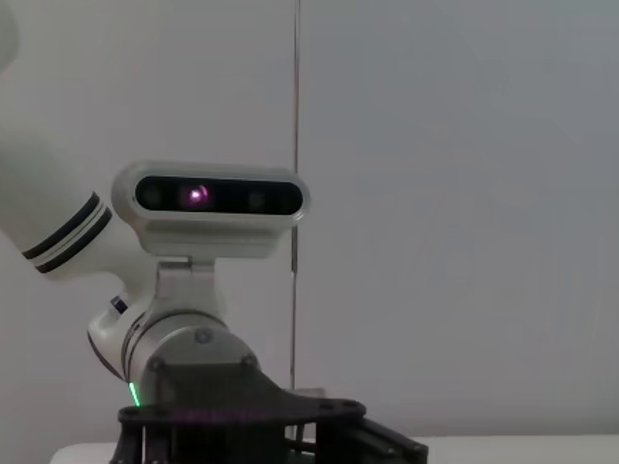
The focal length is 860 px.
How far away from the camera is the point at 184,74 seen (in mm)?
769

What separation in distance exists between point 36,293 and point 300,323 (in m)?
0.246

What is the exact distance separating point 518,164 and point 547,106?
0.189ft

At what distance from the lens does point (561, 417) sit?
0.848m

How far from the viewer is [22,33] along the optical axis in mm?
750

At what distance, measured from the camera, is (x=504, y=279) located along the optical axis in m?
0.826

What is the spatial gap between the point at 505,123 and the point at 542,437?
304 mm

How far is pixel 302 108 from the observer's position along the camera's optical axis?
784 millimetres

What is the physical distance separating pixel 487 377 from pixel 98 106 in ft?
1.459

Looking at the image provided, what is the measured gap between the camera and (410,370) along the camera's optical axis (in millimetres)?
829

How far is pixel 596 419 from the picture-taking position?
0.851 metres

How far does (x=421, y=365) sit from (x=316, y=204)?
187mm

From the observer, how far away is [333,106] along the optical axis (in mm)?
787

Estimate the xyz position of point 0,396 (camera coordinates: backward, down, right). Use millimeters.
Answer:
(-789, 153, -287)

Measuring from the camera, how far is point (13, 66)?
75.3cm

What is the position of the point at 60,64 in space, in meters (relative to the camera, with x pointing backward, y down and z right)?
(-0.757, -0.146, -0.218)

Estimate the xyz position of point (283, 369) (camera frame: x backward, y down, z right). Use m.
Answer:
(-0.815, 0.131, -0.024)

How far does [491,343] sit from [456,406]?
7.0 cm
